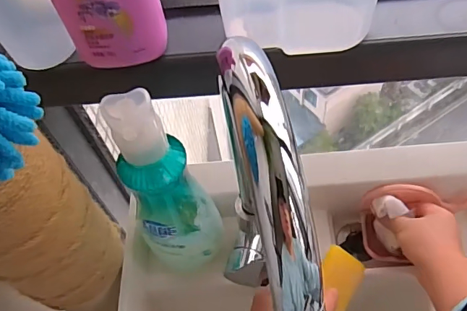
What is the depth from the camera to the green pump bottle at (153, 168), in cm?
46.3
